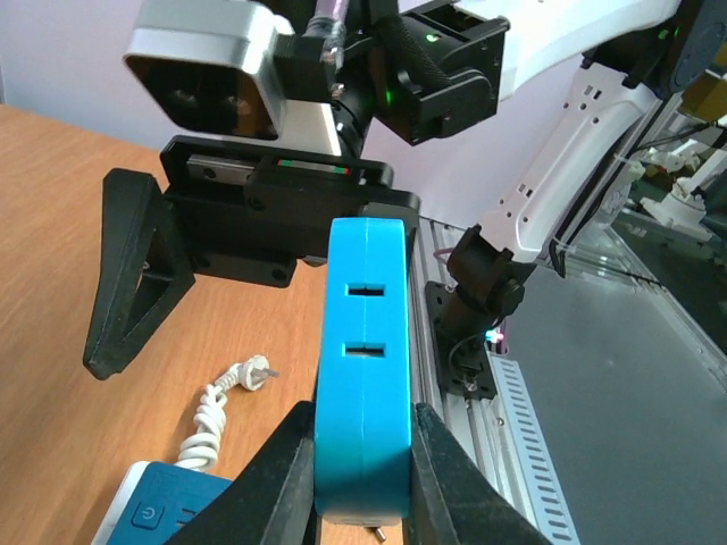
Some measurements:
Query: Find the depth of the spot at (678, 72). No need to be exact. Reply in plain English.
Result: Depth: 0.36 metres.
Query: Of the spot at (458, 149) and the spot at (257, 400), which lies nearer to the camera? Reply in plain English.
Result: the spot at (257, 400)
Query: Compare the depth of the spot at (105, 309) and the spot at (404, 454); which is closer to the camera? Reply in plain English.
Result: The closer one is the spot at (404, 454).
